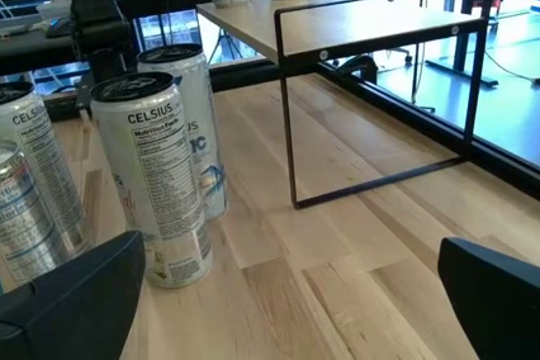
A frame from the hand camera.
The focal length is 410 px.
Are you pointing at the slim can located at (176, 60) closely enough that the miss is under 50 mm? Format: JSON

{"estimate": false}

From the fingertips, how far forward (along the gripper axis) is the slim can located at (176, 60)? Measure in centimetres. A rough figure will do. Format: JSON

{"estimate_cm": 24}

